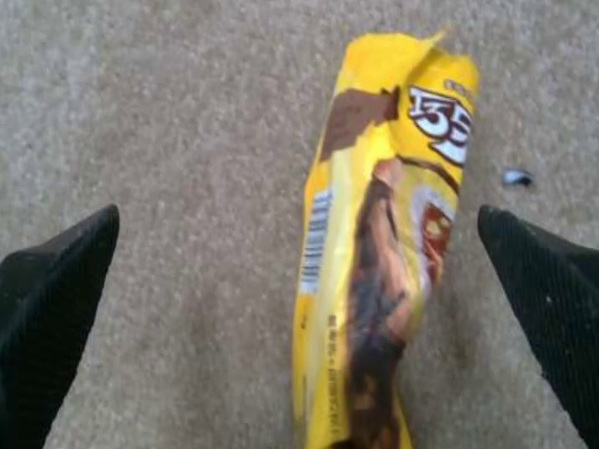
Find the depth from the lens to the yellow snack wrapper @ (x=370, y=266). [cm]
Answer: roughly 13 centimeters
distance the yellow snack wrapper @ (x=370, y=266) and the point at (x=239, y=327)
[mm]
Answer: roughly 73 millimeters
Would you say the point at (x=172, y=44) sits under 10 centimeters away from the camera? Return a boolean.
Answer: false
